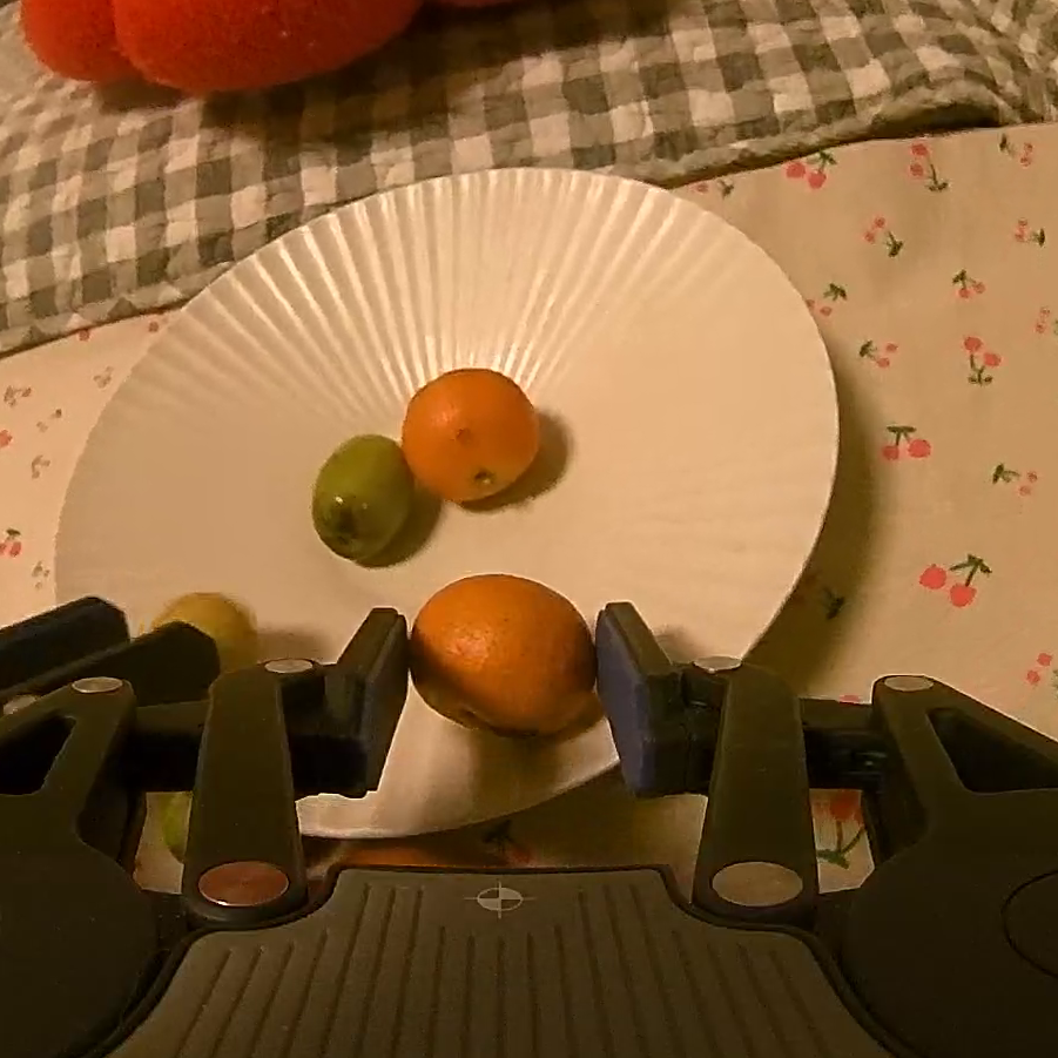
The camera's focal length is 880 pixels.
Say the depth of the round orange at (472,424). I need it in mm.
222 mm

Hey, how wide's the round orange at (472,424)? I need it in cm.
3.6 cm

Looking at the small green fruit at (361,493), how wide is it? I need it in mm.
26 mm

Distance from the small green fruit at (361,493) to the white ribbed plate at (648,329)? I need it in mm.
91 mm

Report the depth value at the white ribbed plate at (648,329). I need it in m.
0.242 m

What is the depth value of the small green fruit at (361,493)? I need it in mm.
226 mm

